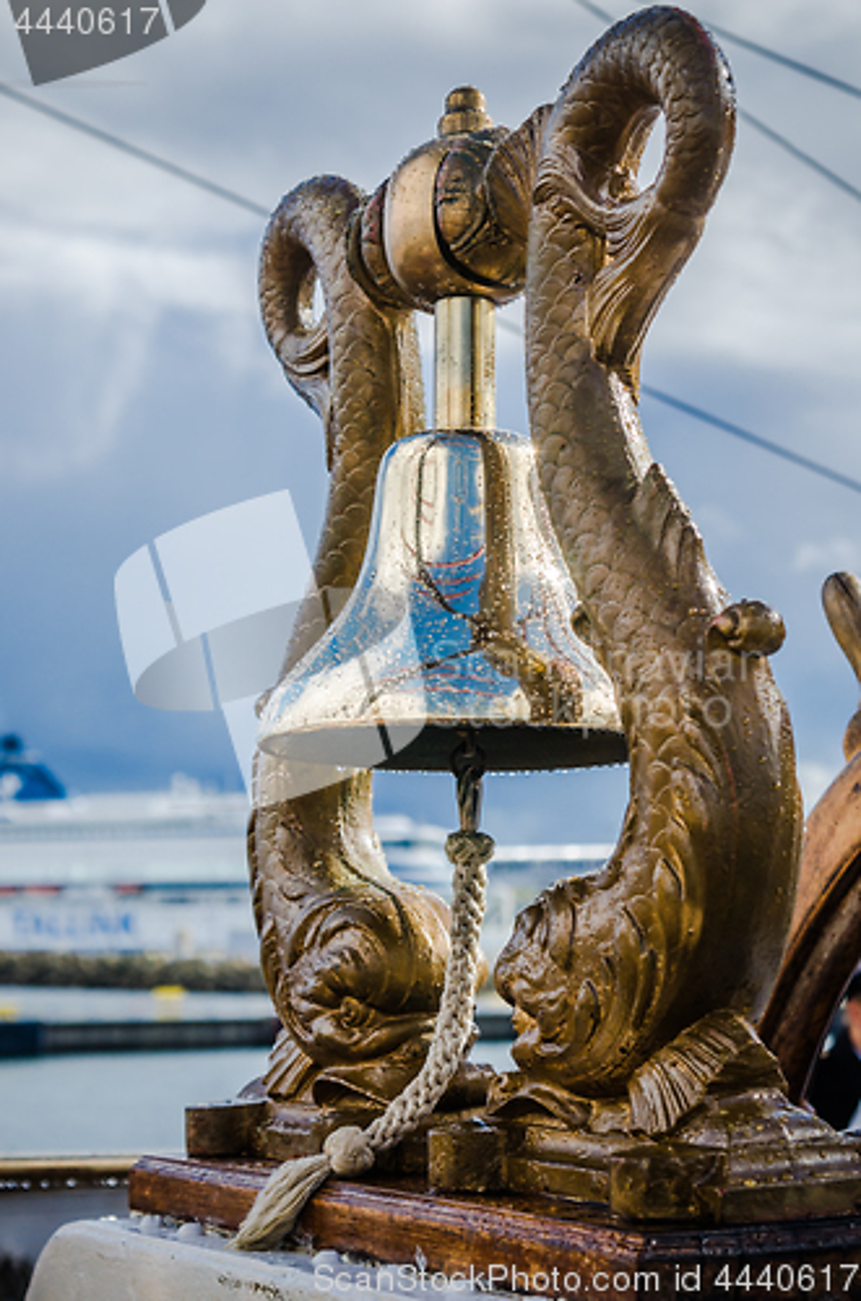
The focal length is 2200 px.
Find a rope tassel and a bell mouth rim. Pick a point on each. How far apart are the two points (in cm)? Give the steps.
Rope tassel: pixel (420, 1088), depth ≈ 140.6 cm
Bell mouth rim: pixel (443, 745), depth ≈ 157.8 cm
Offset in the image plane ≈ 21.3 cm
Depth offset = 157.8 - 140.6 = 17.2 cm
Distance = √(offset in the image plane² + depth offset²) = √(21.3² + 17.2²) = 27.4 cm
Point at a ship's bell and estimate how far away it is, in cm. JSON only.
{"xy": [448, 558], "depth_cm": 149.7}
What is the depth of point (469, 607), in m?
1.47
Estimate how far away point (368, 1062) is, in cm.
152.1
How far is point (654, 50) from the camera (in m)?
1.38
